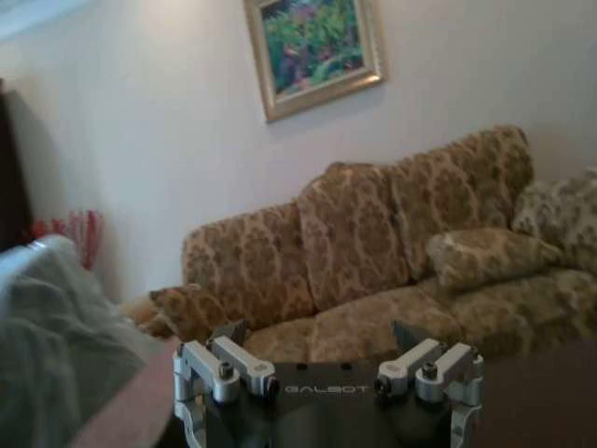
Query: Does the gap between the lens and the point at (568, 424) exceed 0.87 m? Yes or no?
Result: no
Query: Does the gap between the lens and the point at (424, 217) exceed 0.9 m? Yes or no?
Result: yes
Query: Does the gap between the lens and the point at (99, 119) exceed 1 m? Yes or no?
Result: yes
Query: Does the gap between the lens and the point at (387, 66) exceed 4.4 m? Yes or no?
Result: no
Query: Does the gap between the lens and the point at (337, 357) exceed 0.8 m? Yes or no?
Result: yes
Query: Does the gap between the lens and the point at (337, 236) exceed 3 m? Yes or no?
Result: no
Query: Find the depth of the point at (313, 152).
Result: Looks like 2.00 m.
